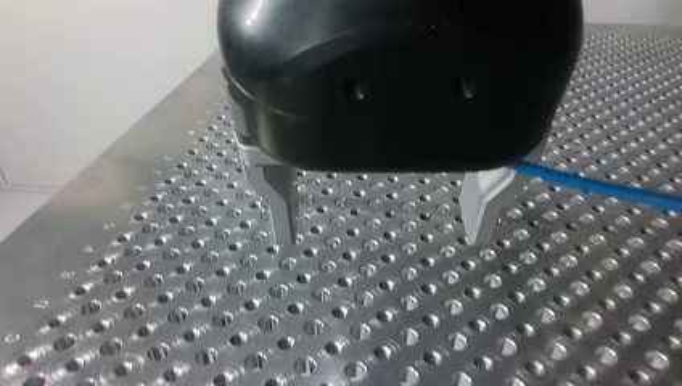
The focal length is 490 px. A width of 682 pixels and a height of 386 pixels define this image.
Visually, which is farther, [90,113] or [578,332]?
[90,113]

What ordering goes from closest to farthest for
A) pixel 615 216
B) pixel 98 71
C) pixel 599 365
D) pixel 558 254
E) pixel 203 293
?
pixel 599 365, pixel 203 293, pixel 558 254, pixel 615 216, pixel 98 71

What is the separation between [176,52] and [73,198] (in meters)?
1.017

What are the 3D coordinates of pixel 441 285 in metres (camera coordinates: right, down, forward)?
(0.045, 0.037, 0.233)

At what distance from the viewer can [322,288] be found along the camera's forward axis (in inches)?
9.05

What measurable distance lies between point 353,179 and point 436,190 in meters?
0.053

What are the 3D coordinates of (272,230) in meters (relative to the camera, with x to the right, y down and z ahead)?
(-0.040, 0.012, 0.267)

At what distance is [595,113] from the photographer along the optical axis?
1.324 ft

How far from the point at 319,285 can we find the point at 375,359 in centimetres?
4.9

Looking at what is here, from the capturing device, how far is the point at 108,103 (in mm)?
1309

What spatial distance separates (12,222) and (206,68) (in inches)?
47.52

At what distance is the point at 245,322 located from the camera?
0.212 meters

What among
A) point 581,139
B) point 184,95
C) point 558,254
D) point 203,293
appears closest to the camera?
point 203,293

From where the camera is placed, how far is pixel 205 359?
0.643ft

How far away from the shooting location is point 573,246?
10.15 inches

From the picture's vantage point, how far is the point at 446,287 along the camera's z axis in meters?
0.232

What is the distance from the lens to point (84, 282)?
9.14 inches

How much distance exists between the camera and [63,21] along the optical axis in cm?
119.5

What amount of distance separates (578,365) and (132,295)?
0.636 feet

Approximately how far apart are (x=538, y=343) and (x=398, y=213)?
0.352ft

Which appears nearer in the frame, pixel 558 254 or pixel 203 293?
pixel 203 293

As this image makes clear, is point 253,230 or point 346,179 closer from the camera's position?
point 253,230

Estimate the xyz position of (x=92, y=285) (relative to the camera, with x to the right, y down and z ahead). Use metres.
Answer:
(-0.120, 0.036, 0.231)
